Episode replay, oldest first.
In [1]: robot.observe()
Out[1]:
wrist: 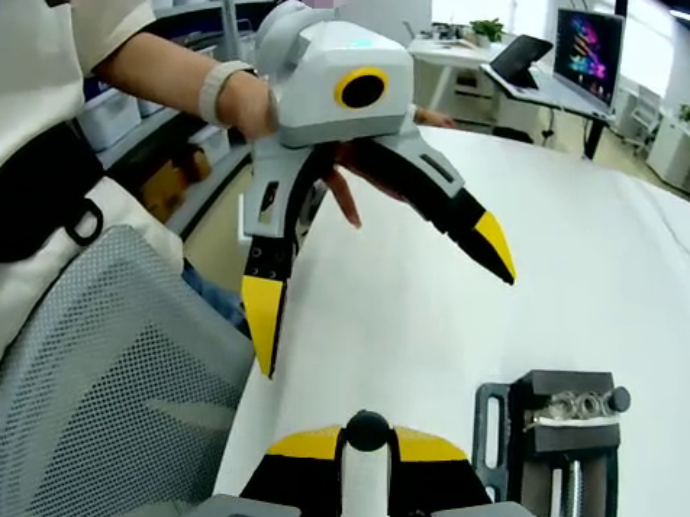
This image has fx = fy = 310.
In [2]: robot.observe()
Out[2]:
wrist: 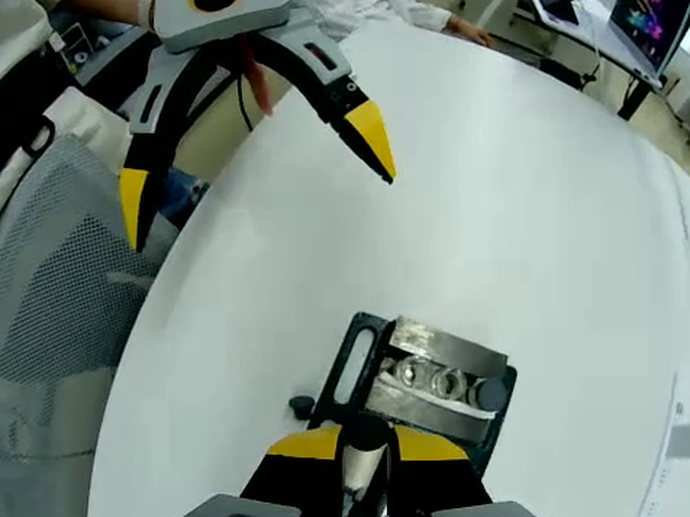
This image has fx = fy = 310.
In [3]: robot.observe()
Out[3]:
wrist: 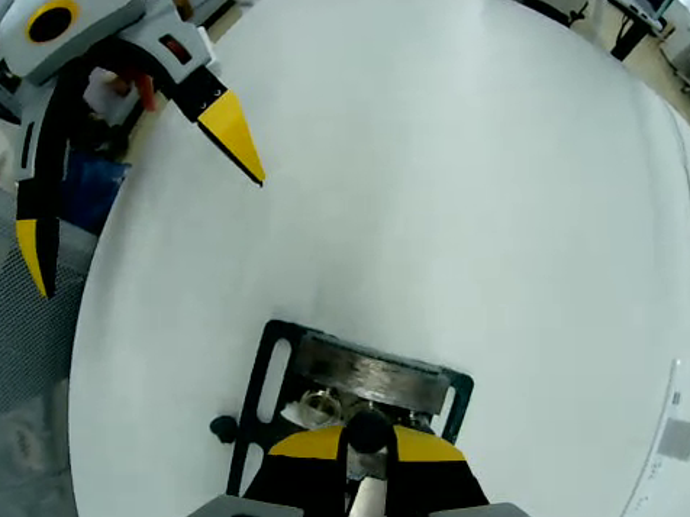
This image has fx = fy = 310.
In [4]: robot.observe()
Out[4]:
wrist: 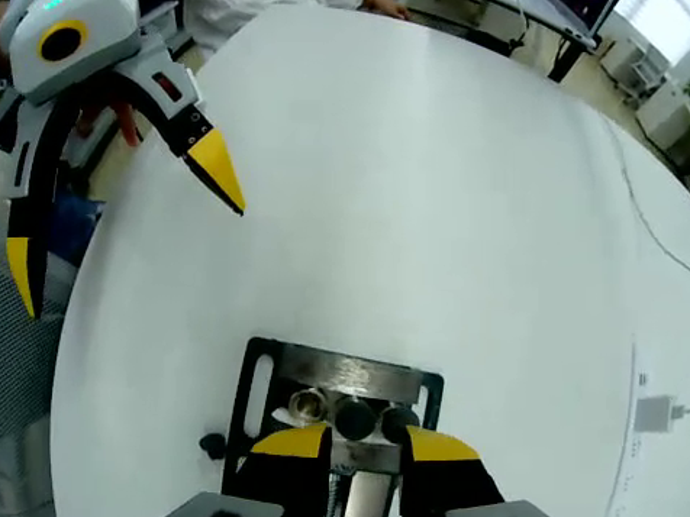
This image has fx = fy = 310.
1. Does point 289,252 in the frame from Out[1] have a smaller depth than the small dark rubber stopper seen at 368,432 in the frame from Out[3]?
no
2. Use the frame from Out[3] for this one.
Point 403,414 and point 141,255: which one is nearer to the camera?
point 403,414
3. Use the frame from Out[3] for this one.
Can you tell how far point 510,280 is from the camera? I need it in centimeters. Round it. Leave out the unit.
19
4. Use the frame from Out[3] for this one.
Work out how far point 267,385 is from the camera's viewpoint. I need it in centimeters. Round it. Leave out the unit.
18
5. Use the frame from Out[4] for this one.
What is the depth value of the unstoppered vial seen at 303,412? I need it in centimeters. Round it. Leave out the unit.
14
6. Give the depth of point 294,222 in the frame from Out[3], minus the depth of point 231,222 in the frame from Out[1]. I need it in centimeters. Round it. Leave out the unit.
-139
